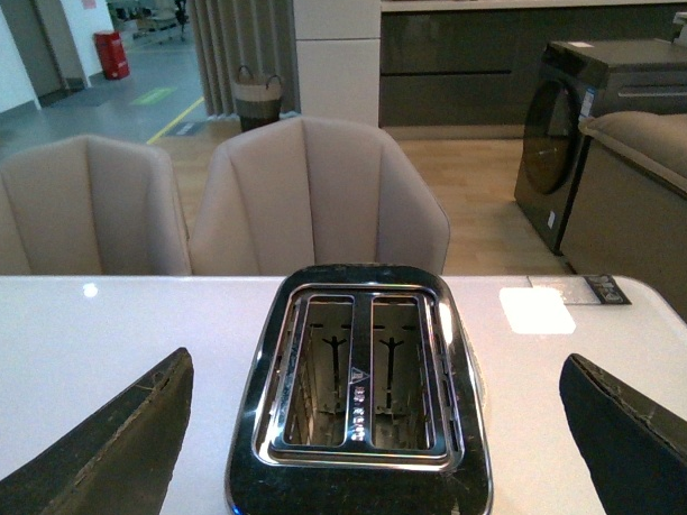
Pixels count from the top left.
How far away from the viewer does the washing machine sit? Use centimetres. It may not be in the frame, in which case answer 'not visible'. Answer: 191.7 centimetres
